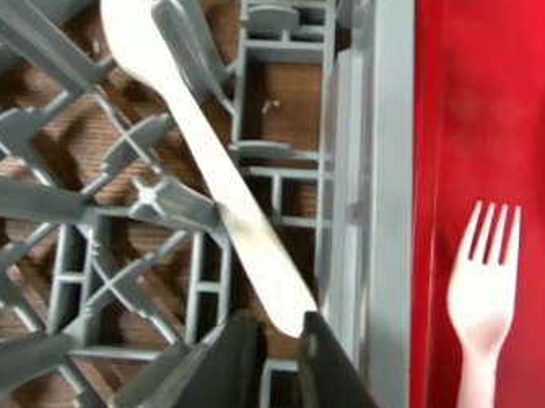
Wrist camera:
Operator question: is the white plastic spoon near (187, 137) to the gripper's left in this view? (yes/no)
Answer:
yes
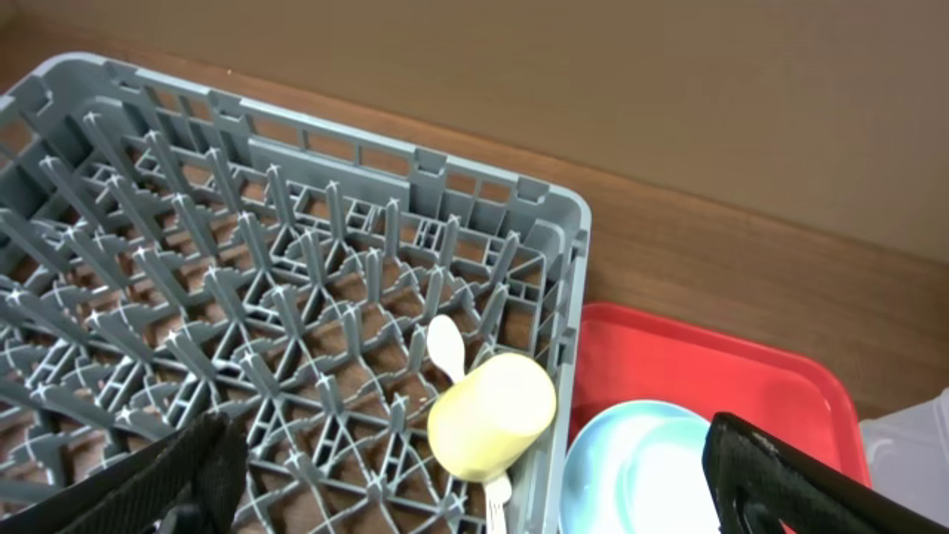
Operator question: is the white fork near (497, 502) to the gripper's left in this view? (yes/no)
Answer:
no
